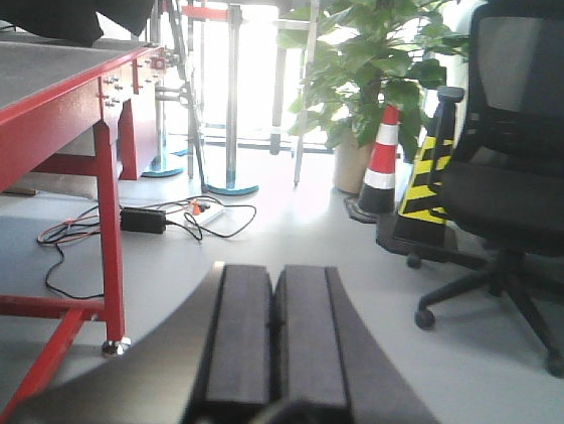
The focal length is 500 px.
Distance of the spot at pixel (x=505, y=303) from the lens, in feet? 5.8 feet
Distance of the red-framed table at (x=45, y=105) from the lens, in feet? 2.7 feet
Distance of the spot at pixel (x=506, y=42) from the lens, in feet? 5.5 feet
